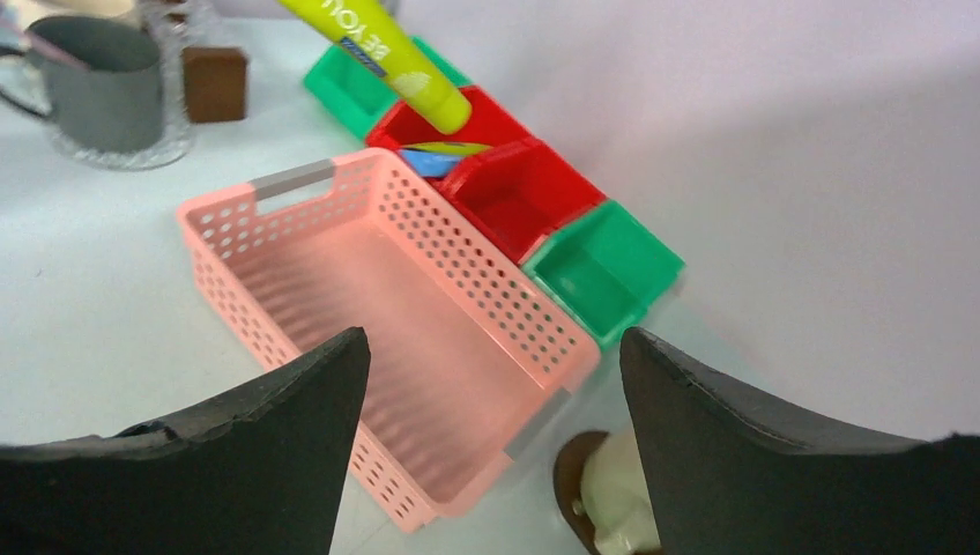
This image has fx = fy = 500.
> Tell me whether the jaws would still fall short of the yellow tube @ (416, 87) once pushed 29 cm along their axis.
no
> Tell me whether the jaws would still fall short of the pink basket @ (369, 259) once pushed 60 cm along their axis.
no
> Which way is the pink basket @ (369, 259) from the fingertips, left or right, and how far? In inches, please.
Should be 4.9 in left.
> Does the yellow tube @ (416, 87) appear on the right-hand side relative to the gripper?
no
